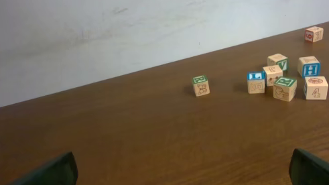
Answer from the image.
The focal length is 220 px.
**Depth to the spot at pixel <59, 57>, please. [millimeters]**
594

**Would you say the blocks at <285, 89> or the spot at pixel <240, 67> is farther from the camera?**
spot at pixel <240, 67>

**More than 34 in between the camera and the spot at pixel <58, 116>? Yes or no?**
no

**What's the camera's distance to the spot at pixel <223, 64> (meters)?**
0.541

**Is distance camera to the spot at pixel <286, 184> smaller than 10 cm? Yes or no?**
no

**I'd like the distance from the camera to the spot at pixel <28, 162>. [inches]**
16.2

